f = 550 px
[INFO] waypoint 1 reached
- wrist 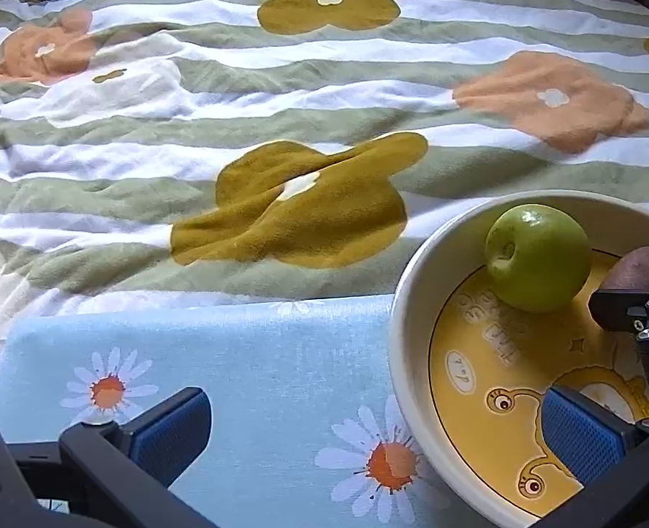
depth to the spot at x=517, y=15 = 90.5 cm.
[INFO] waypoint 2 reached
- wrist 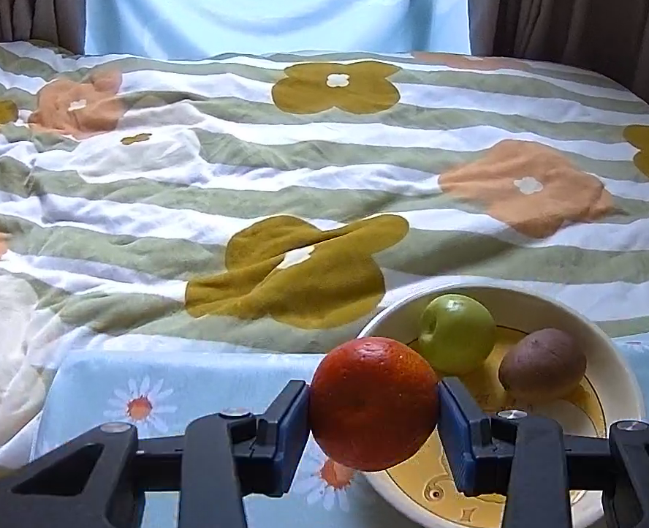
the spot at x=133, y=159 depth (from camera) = 93.0 cm.
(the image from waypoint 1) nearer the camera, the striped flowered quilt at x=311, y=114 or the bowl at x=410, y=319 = The bowl.
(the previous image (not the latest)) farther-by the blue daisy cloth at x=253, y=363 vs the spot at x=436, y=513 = 5.6 cm.
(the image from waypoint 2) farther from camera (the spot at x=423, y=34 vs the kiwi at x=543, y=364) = The spot at x=423, y=34.
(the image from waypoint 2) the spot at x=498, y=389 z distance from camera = 35.2 cm.
